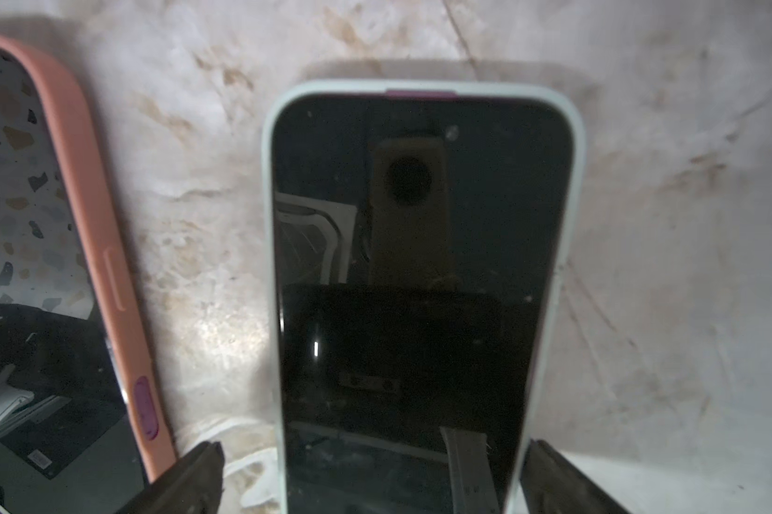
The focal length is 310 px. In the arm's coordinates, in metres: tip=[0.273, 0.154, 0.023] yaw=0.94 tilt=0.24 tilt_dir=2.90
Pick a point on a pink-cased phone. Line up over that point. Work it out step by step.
Pink-cased phone: at (56, 86)
Going straight down, the gripper lands at: (377, 454)
Gap right in the image ≈ -0.077 m
Gap up in the image ≈ 0.095 m
Image right, in the arm's axes = (cos(yaw), sin(yaw)) = (cos(0.94), sin(0.94)) = (0.590, 0.808)
Image up, in the arm's axes = (-sin(yaw), cos(yaw)) = (-0.808, 0.590)
Move = gap right · image right + gap up · image up = -0.077 · (0.590, 0.808) + 0.095 · (-0.808, 0.590) = (-0.122, -0.006) m
New position = tip + move = (0.273, 0.154) + (-0.122, -0.006) = (0.151, 0.148) m
Distance to move = √((-0.122)² + (-0.006)²) = 0.122 m
Lined up to begin with (within 0.02 m)? 0.122 ≥ 0.02, so no
